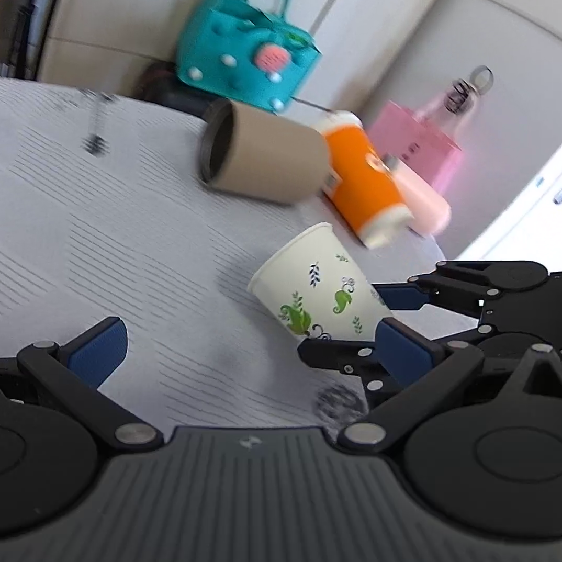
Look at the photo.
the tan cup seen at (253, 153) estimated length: 11.6 cm
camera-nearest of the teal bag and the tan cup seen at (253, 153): the tan cup
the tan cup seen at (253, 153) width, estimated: 7.2 cm
